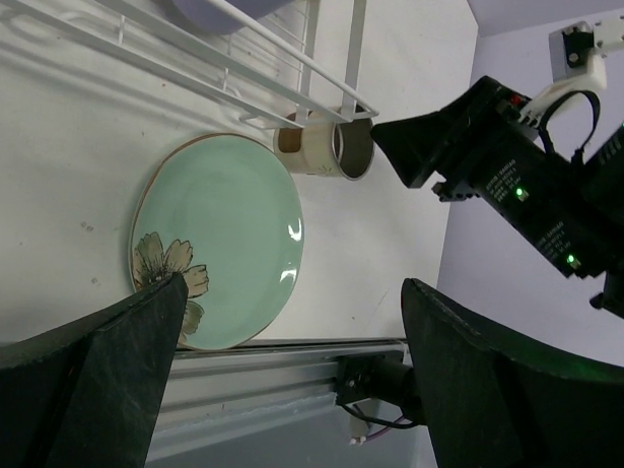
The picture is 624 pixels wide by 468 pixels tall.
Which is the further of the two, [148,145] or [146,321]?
[148,145]

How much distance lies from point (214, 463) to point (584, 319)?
68.2 cm

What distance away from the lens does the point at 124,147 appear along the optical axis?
30.0 cm

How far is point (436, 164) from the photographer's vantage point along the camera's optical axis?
0.325 metres

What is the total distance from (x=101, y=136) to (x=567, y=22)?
95.0 cm

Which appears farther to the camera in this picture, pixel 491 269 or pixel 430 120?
pixel 491 269

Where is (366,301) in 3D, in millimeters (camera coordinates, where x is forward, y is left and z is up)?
(612, -84, -103)

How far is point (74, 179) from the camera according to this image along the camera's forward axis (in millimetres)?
275

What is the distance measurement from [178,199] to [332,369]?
13.41 inches

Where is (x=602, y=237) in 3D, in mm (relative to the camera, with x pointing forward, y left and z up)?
(263, -193, -2)

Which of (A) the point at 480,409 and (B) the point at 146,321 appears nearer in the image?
(A) the point at 480,409

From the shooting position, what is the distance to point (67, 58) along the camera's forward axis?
0.265 meters

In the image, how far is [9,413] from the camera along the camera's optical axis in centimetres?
6.2

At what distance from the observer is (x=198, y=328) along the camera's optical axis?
1.158 feet

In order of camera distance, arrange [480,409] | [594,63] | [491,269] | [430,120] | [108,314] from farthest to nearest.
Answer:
1. [491,269]
2. [430,120]
3. [594,63]
4. [108,314]
5. [480,409]

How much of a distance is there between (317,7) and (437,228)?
51.9 cm

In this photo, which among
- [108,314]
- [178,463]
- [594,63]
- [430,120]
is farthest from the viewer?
[178,463]

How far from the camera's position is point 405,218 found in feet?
2.262

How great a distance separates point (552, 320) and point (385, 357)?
1.179 feet

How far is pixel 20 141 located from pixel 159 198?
96 millimetres

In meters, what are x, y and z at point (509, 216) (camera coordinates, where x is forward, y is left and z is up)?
(0.305, -0.152, 0.013)

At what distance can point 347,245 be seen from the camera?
555 millimetres

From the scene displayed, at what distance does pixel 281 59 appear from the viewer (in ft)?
1.372
